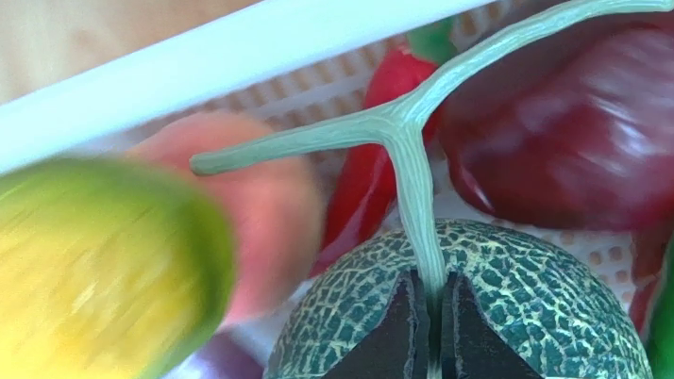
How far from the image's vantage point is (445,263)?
14.1 cm

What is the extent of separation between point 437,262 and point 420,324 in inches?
1.15

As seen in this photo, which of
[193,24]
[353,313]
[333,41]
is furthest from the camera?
[193,24]

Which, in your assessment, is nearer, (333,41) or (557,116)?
(333,41)

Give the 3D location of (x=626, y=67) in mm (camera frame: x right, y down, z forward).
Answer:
(66, -28, 133)

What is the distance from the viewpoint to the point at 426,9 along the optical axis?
0.110 m

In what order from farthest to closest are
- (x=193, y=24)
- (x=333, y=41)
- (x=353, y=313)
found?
(x=193, y=24) > (x=353, y=313) > (x=333, y=41)

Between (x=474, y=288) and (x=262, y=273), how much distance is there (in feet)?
0.261

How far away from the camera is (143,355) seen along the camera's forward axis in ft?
0.483

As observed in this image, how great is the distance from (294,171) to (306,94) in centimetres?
4.3

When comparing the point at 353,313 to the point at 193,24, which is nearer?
the point at 353,313

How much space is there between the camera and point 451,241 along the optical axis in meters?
0.147

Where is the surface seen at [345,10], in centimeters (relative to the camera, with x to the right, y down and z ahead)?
(0.2, -3.2, 11.4)

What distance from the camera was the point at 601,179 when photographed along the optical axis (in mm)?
143

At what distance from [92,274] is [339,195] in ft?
0.333

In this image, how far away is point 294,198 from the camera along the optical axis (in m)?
0.201

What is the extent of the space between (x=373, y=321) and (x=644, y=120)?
0.256 feet

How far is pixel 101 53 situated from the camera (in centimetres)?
25.3

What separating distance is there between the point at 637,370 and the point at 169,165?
13.1cm

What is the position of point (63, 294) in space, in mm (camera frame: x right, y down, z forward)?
(-57, 23, 141)

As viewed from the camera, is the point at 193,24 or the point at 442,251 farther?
the point at 193,24

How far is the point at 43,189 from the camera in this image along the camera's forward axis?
0.151m

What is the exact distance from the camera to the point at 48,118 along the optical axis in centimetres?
14.1
